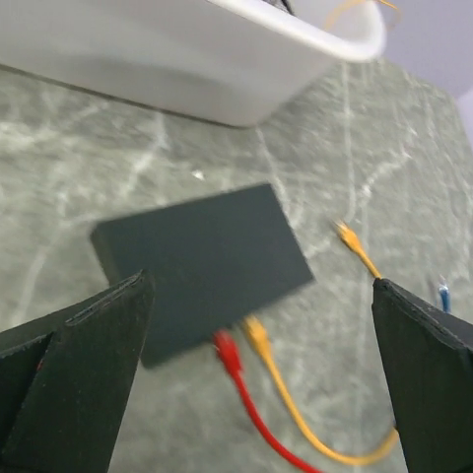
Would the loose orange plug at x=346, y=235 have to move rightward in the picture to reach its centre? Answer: No
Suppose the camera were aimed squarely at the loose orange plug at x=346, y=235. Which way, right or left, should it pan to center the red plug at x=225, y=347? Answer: Left
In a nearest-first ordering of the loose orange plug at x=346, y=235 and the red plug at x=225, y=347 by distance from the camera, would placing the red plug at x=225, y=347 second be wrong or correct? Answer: Wrong
